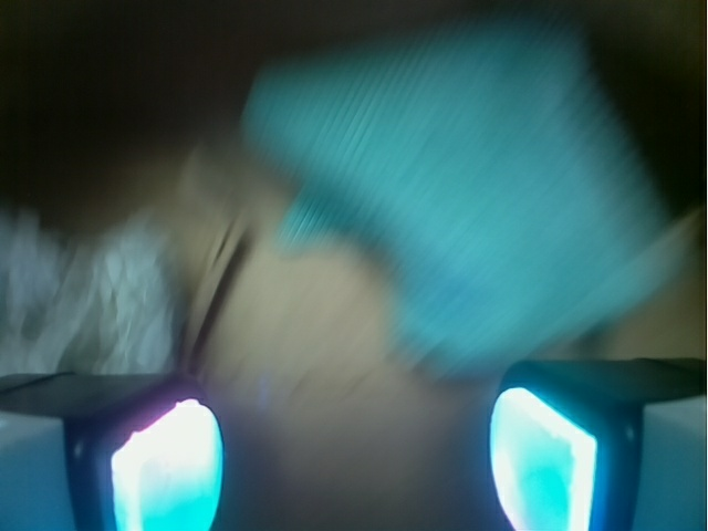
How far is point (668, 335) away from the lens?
0.10 metres

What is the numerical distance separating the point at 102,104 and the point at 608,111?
145 mm

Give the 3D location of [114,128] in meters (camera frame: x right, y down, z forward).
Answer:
(-0.065, -0.041, 0.102)

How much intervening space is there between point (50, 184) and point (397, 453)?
0.12 metres

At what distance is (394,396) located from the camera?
0.10 m

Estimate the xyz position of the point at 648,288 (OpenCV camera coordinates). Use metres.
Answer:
(0.094, 0.005, 0.103)

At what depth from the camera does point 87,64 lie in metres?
0.10

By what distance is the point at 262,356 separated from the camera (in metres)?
0.10

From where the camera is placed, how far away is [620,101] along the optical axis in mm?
96

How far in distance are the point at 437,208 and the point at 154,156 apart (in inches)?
3.31

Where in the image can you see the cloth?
[487, 199]

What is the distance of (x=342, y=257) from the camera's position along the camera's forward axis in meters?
0.11

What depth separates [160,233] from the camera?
0.345ft

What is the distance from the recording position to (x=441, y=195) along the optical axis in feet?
0.33

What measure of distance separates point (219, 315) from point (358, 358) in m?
0.04
